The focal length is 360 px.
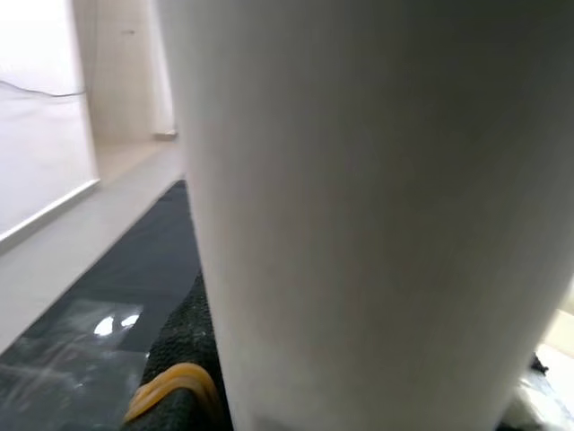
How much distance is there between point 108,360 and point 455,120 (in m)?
0.33

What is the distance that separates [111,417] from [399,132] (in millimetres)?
289

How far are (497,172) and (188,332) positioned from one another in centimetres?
5.6

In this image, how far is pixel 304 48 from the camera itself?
39 mm

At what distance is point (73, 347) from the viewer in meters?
0.30

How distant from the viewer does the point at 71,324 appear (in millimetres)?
321

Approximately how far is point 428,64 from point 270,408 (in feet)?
0.19

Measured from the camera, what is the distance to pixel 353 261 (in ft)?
0.15

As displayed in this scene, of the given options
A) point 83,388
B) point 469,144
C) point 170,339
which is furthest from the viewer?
point 83,388

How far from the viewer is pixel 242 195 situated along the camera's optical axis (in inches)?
1.88

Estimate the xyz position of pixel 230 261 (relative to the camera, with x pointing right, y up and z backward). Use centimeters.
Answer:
(-0.9, -0.8, -5.4)

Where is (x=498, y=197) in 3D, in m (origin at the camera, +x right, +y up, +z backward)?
(0.024, 0.002, -0.043)

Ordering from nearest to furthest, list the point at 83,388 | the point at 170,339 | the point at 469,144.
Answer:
the point at 469,144 < the point at 170,339 < the point at 83,388

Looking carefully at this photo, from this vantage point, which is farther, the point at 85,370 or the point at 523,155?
the point at 85,370

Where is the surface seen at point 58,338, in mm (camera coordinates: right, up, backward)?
(-198, -109, -306)

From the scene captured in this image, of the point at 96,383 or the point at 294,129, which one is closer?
the point at 294,129

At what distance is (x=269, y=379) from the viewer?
0.194 ft

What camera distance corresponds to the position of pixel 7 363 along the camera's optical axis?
27.7 cm

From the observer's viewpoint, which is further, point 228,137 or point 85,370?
point 85,370

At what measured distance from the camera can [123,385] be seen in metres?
0.27

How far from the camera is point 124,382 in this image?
272 mm
